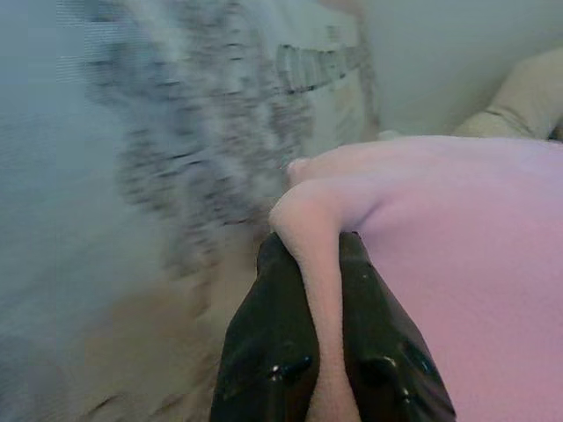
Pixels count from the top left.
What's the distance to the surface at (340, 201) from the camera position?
9.1 cm
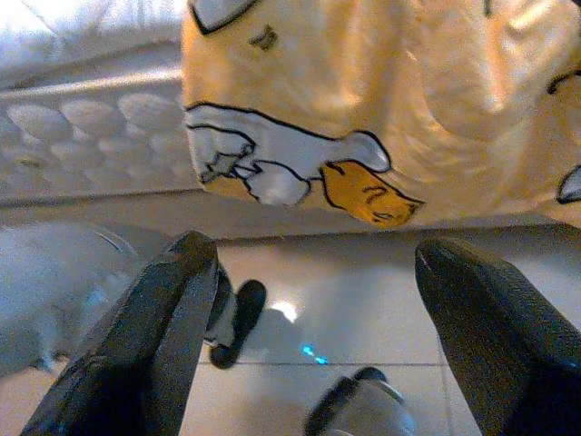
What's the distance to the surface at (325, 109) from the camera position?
37.4 cm
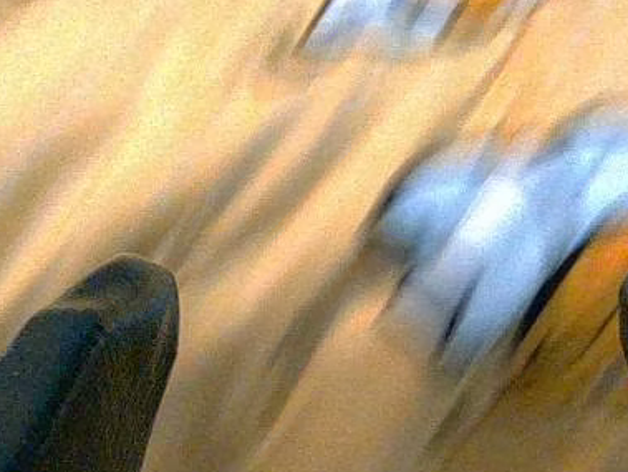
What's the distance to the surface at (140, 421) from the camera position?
9.0 cm
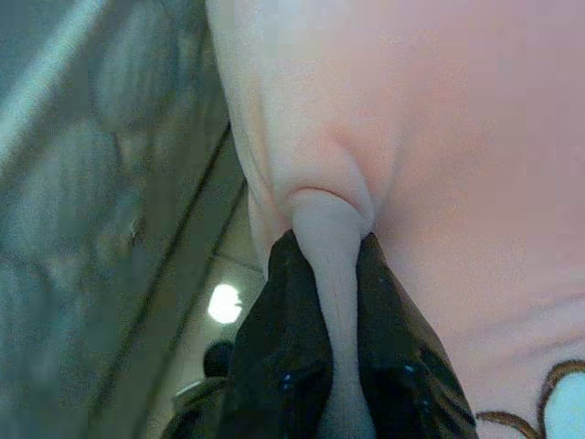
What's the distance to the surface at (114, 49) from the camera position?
17.2 cm
